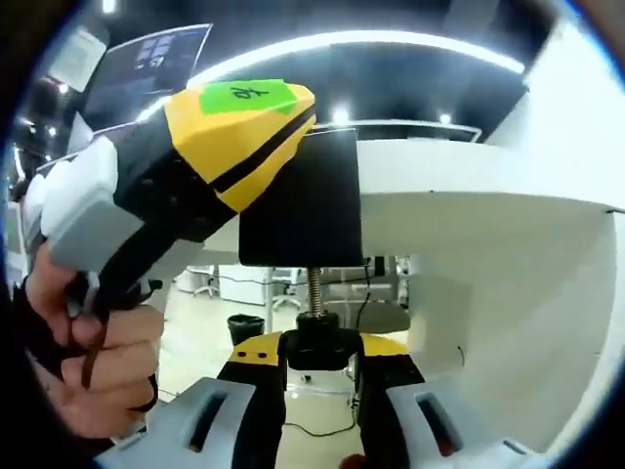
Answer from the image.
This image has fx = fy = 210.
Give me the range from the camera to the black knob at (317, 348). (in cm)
The depth is 8.7 cm.

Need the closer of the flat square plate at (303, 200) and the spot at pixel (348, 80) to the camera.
The flat square plate at (303, 200) is the nearer one.

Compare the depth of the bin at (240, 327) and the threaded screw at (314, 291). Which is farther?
The bin lies farther out.

